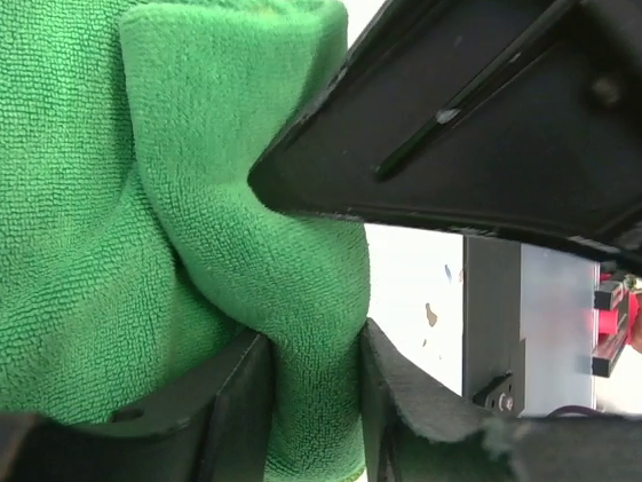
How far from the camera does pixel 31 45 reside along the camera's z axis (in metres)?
0.100

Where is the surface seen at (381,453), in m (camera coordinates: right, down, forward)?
(0.013, 0.045, 0.092)

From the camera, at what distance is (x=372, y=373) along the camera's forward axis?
106 mm

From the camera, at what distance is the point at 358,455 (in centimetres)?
13.3

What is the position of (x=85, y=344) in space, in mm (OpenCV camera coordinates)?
(-54, 24, 103)

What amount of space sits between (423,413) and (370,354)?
41mm

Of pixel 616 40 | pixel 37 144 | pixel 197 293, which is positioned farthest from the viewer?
pixel 197 293

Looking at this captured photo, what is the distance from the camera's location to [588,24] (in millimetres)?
71

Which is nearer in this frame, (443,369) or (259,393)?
(259,393)

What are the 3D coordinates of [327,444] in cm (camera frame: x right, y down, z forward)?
(0.2, 5.9, 12.7)

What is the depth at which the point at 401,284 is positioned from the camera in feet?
0.783

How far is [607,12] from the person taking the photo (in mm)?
69

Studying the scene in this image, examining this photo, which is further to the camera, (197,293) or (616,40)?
(197,293)

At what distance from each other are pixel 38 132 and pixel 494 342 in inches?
13.05

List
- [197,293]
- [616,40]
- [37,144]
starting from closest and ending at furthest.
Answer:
[616,40] < [37,144] < [197,293]

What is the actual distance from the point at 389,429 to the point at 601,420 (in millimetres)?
52

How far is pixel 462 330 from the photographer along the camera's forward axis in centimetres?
30.5

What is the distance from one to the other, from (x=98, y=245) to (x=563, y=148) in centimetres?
10.3

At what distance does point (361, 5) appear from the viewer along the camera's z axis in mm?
207

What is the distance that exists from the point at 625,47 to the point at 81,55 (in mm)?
111

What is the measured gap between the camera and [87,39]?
0.353ft

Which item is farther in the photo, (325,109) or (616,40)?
(325,109)

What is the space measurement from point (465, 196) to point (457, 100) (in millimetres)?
20
